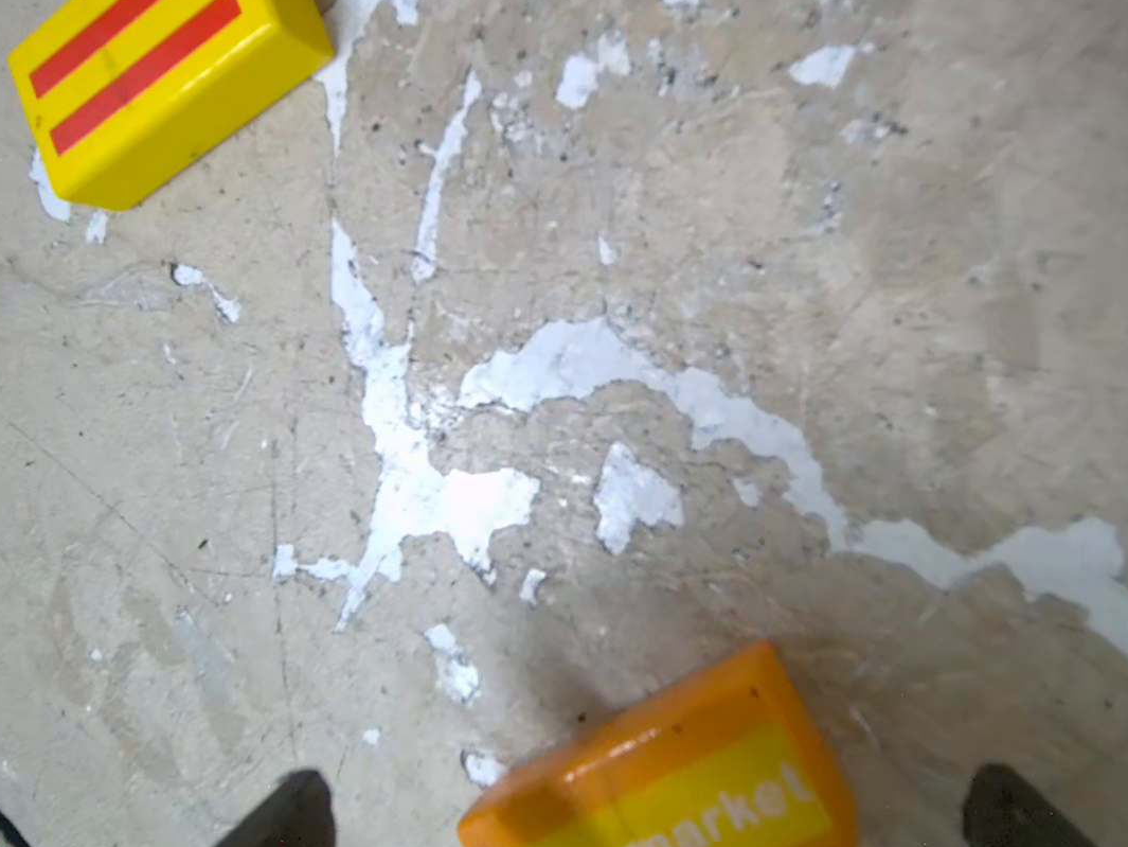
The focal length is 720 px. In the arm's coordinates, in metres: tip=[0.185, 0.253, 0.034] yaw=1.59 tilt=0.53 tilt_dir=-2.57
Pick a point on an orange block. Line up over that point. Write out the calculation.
Orange block: at (678, 817)
Where the gripper would land: (659, 769)
Offset right in the picture: about 0.003 m
Offset up in the picture: about -0.006 m
Picture right, in the arm's axes = (cos(yaw), sin(yaw)) = (cos(1.59), sin(1.59)) = (-0.019, 1.000)
Picture up, in the arm's axes = (-sin(yaw), cos(yaw)) = (-1.000, -0.019)
Move = offset right * picture right + offset up * picture up = 0.003 * (-0.019, 1.000) + (-0.006) * (-1.000, -0.019) = (0.006, 0.003) m
Goal = tip + move = (0.185, 0.253) + (0.006, 0.003) = (0.191, 0.256) m
Length of the move = sqrt(0.006^2 + 0.003^2) = 0.007 m
Lined up already (within 0.02 m)? 0.007 < 0.02, so yes
